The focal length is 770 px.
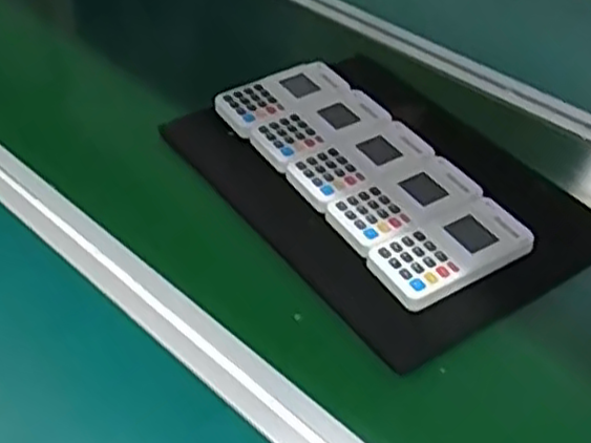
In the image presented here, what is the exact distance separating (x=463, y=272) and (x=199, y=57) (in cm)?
140.5

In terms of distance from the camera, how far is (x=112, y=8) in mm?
1563

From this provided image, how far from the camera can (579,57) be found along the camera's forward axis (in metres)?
2.080

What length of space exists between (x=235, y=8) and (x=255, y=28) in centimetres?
9.6

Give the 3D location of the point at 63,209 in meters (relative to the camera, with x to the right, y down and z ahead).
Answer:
(-0.190, -0.010, 0.639)

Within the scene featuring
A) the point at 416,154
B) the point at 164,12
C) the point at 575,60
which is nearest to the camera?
the point at 416,154

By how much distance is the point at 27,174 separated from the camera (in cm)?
66.9

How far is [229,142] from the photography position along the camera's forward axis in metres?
0.725

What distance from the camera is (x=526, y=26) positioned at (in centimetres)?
230.0

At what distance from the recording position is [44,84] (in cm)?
110.8

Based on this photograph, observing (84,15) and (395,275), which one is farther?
(84,15)

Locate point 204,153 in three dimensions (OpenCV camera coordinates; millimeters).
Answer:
(-88, -65, 747)

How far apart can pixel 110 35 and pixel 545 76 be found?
127.9cm

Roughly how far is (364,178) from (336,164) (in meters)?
0.031

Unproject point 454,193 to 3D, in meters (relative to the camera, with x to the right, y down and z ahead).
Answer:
(0.128, -0.022, 0.619)

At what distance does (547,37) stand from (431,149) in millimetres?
1726

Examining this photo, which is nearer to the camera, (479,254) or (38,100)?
(479,254)

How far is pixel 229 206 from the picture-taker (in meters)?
0.799

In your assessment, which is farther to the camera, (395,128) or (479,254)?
(395,128)

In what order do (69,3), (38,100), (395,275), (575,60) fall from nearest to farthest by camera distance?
(395,275)
(38,100)
(69,3)
(575,60)

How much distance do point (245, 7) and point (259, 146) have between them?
3.968 feet

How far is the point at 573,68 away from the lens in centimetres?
208.4

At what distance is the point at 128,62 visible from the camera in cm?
173.6
